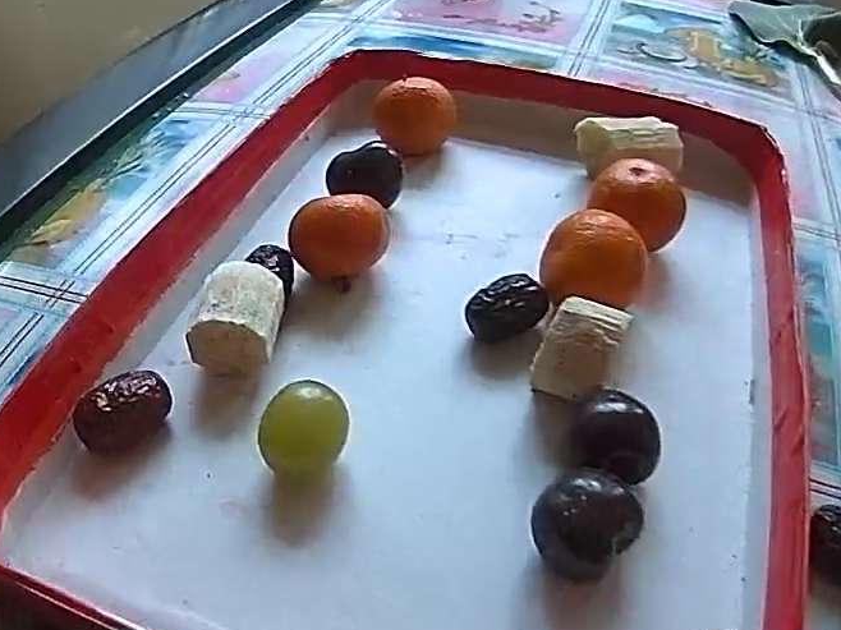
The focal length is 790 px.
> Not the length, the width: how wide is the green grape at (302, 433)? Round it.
2 cm
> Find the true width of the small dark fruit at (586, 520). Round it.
3 cm
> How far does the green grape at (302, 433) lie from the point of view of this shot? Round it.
20 cm
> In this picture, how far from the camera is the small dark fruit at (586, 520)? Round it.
18 cm
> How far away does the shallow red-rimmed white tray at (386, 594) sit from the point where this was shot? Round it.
19 cm
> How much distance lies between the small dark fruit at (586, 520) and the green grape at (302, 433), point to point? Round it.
7 cm
